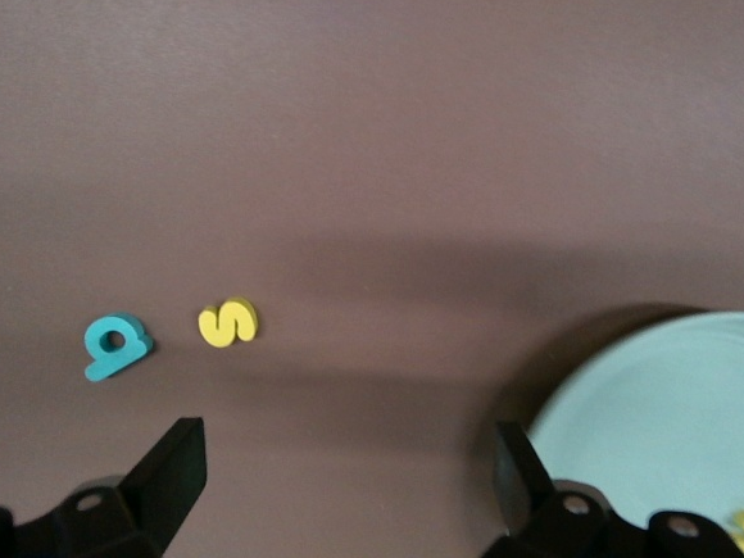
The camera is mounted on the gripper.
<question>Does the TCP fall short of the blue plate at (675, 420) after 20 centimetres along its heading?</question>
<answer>No</answer>
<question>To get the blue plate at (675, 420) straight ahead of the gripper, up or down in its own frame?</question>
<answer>Down</answer>
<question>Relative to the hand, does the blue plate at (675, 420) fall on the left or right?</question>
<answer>right</answer>
